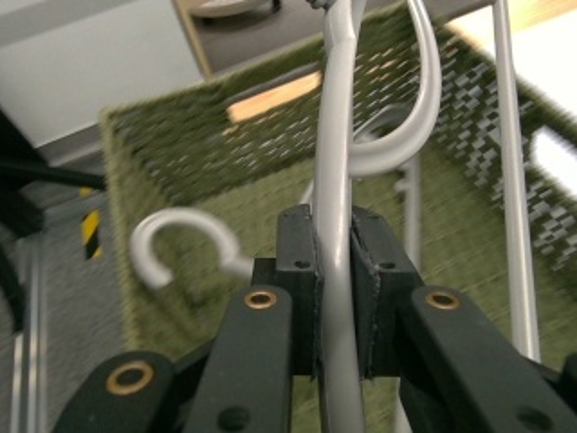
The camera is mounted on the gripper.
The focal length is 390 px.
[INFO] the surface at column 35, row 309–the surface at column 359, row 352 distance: 49.5 in
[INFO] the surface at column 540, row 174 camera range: 9.7 in
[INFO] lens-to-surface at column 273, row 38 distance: 64.2 in
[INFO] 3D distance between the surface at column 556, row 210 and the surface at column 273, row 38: 62.4 in
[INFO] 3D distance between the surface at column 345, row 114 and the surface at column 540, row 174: 7.7 in
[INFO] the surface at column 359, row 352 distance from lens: 3.4 in
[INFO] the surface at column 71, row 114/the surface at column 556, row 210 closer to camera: the surface at column 556, row 210
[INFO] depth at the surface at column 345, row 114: 4.5 in
